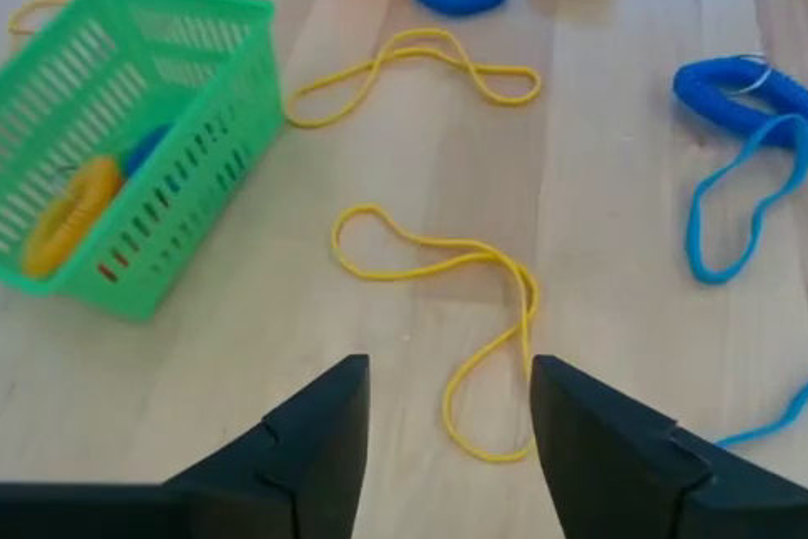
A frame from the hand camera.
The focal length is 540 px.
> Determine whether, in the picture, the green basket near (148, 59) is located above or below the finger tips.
In the picture, the green basket near (148, 59) is above the finger tips.
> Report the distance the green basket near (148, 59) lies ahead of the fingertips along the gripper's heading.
21.3 cm more.
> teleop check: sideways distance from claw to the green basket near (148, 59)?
It comes to 14.5 cm to the left.
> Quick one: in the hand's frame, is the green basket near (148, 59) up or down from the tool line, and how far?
It's 7.2 cm up in the gripper's frame.
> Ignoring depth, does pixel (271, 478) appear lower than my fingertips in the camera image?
Yes.
